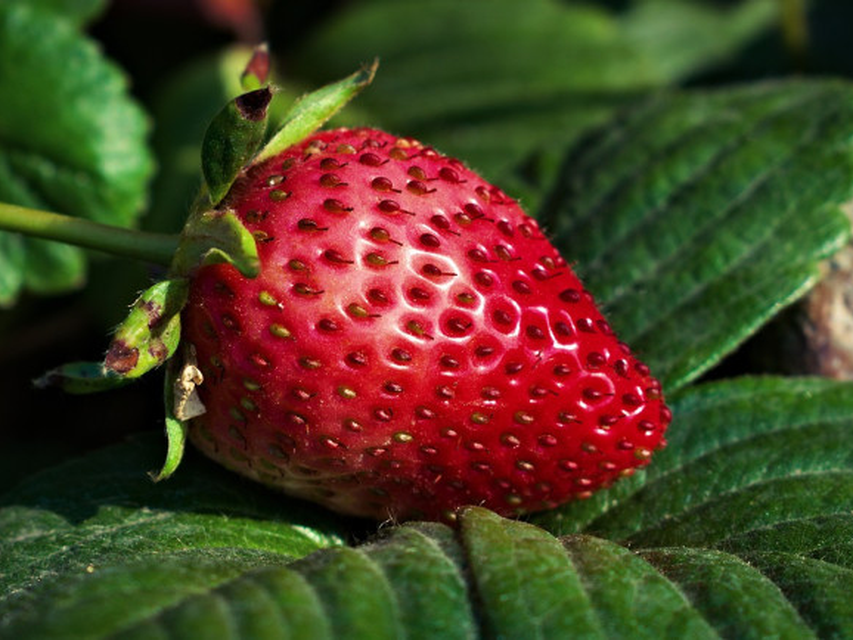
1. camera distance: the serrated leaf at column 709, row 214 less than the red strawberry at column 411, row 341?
no
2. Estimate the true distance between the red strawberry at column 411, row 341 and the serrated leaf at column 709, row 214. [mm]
42 mm
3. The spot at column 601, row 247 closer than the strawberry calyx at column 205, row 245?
no
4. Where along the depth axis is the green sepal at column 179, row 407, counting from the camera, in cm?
12.6 cm
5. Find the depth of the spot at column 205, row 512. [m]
0.133 m
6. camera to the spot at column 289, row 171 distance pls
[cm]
12.9 cm
